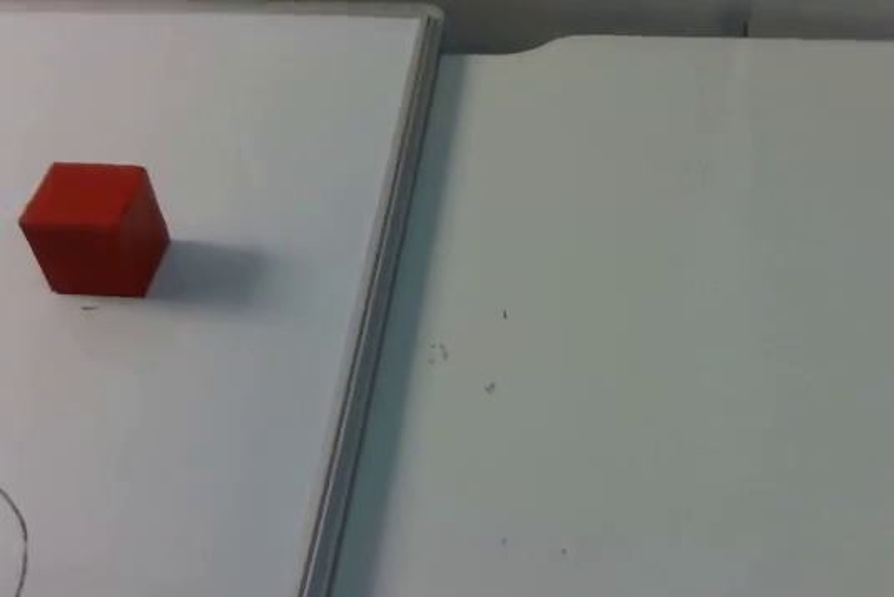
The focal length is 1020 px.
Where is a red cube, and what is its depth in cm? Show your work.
Location: (92, 229)
Edge pixels: (91, 295), (97, 163)
Apparent size = sqrt((97 - 91)^2 + (295 - 163)^2) = 132 px
Actual size: about 6.9 cm
Depth = focal length * actual size / apparent size = 1020 * 6.9 / 132 = 53.3 cm
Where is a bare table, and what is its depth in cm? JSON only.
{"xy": [752, 420], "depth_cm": 50.1}
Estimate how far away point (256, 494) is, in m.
0.468
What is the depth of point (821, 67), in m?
0.701
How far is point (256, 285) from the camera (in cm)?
55.6
